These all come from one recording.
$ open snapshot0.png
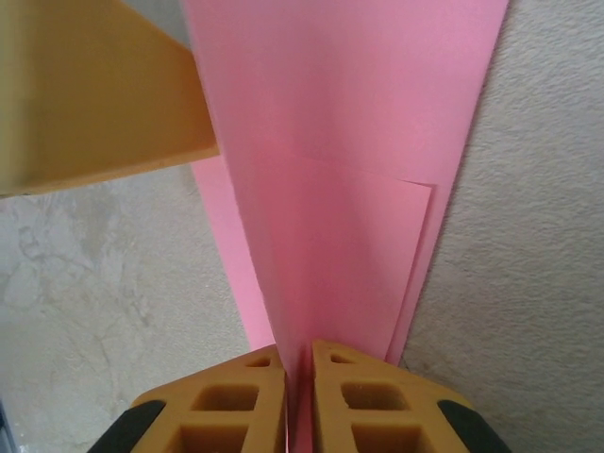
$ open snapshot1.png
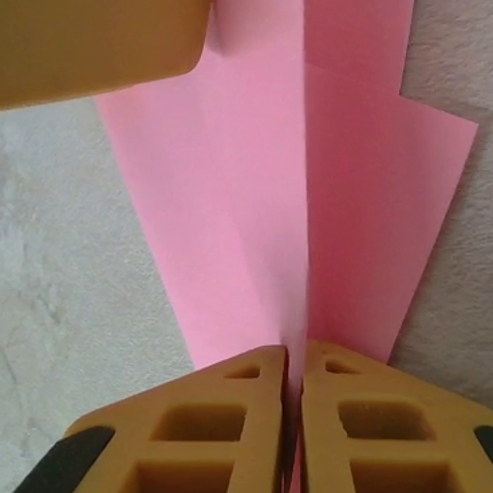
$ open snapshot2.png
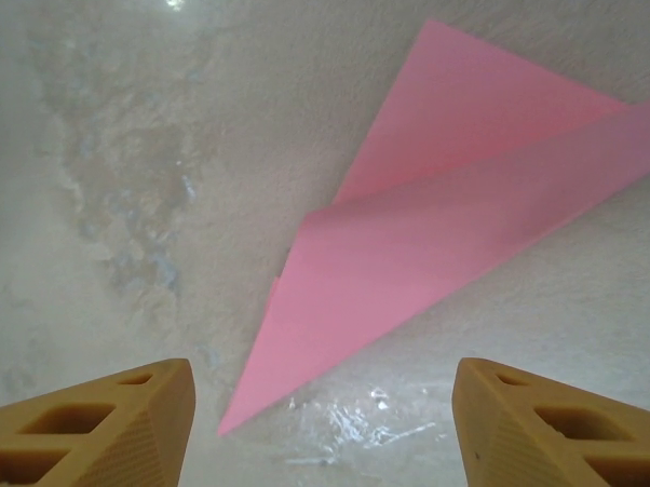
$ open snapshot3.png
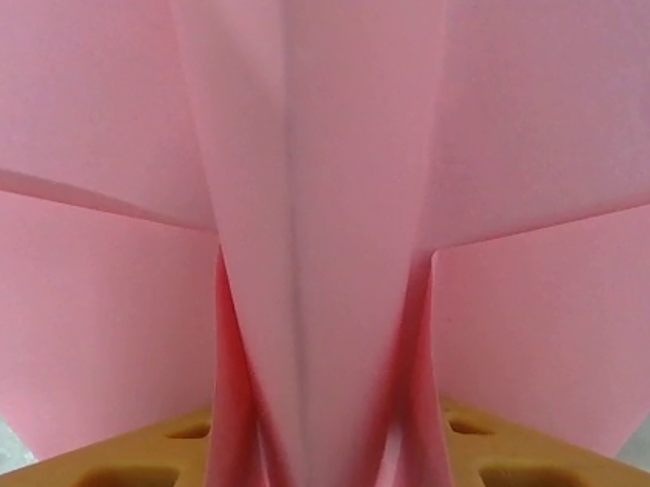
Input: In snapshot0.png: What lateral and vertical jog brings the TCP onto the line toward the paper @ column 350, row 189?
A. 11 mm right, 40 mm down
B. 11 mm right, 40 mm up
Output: B. 11 mm right, 40 mm up
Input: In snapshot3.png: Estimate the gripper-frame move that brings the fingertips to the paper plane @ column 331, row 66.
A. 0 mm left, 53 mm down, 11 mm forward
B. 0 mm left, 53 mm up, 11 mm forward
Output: B. 0 mm left, 53 mm up, 11 mm forward
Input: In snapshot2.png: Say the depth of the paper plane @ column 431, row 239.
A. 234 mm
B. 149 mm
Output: B. 149 mm
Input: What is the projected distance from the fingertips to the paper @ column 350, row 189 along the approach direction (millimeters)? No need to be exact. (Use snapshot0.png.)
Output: 14 mm
